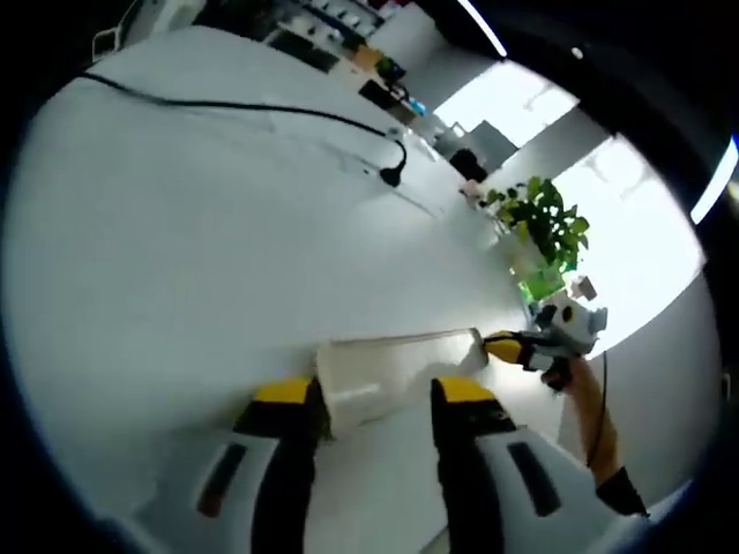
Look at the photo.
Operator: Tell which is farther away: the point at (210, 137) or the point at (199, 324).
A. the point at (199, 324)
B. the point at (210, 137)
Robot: B
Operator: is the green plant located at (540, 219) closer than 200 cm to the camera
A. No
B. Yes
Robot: B
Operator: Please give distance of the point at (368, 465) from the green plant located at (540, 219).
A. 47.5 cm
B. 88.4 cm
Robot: B
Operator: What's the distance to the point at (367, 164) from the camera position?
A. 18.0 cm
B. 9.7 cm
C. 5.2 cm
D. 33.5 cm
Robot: D
